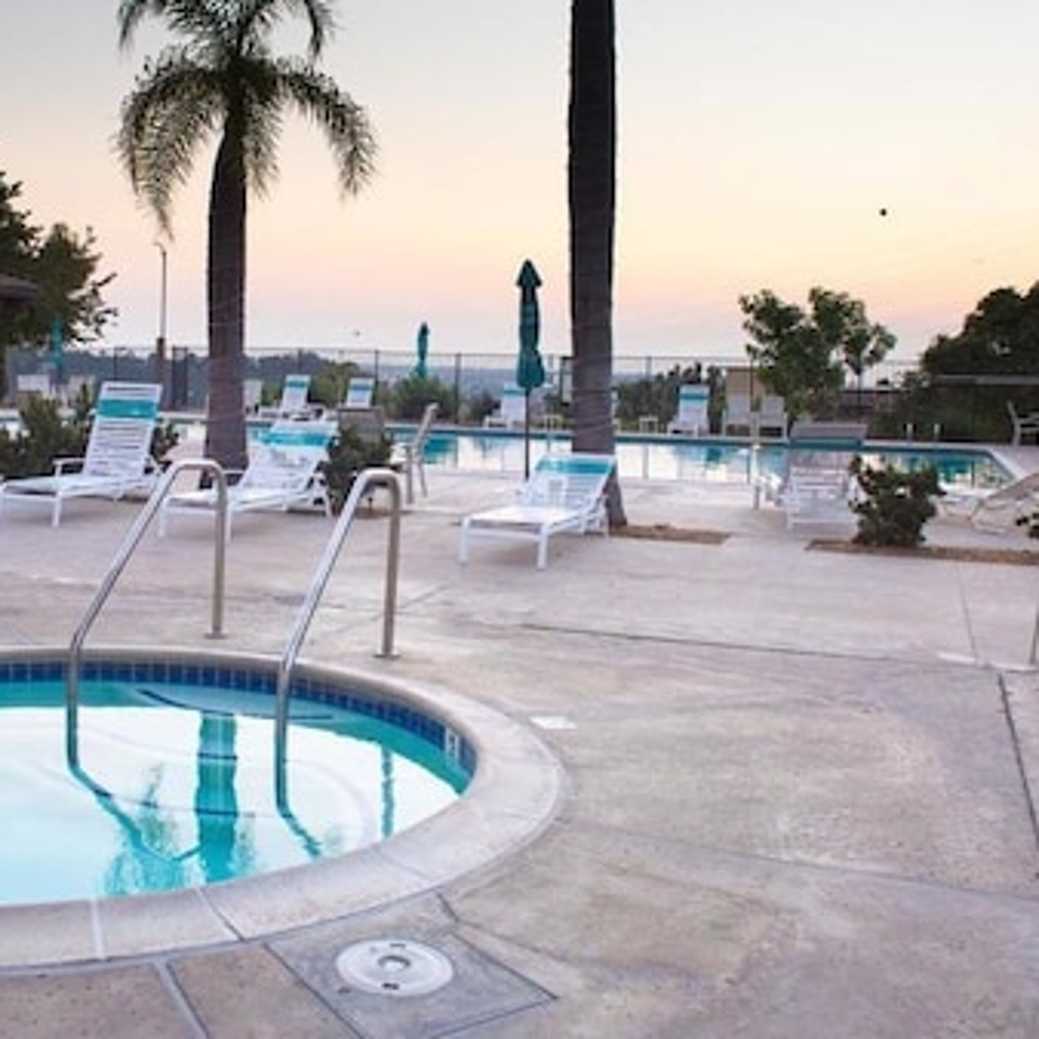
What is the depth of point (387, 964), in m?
2.965
